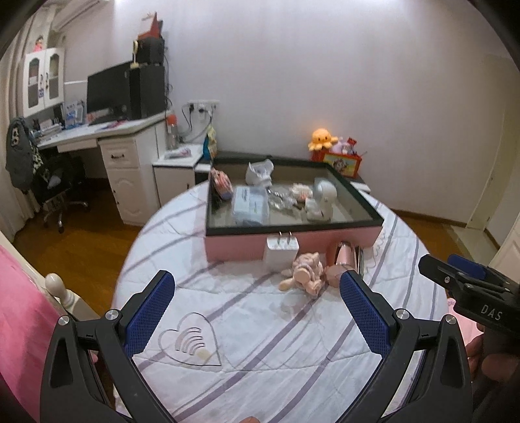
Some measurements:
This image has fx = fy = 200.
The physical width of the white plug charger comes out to 42 mm.
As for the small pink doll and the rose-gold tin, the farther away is the rose-gold tin.
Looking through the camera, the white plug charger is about 238 mm away.
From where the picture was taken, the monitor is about 1017 mm away.
